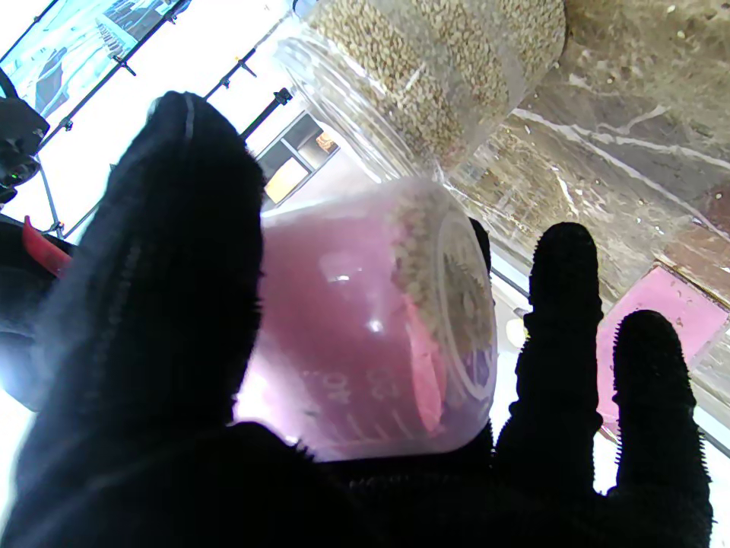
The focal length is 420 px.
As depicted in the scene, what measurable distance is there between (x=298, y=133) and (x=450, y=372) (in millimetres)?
1048

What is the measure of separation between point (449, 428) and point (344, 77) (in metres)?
0.114

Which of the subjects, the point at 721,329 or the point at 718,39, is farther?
the point at 721,329

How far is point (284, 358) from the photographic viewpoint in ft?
0.306

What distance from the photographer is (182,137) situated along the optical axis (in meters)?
0.071

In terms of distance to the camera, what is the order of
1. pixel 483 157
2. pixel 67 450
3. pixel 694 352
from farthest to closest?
pixel 483 157, pixel 694 352, pixel 67 450

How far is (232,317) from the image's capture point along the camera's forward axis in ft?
0.230

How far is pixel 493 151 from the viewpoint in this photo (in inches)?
12.00

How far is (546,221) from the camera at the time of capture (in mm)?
337

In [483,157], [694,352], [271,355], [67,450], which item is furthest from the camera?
[483,157]

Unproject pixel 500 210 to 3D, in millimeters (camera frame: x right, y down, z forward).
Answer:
(138, -64, 405)

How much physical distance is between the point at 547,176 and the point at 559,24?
0.139 meters

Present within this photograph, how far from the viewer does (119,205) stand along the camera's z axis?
67mm

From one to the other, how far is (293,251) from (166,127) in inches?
1.26

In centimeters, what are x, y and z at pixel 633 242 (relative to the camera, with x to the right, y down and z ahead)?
(17.1, -2.0, 24.5)

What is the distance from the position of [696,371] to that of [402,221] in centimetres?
39.9

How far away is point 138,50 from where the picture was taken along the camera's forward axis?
1785 millimetres

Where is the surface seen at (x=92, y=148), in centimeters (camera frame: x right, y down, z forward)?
(-109.2, -50.9, 183.8)

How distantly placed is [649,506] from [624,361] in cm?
4.1

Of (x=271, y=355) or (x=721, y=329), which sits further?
(x=721, y=329)

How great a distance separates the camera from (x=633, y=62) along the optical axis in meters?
0.141

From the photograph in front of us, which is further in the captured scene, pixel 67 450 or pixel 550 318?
pixel 550 318

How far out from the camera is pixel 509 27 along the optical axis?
0.443 ft
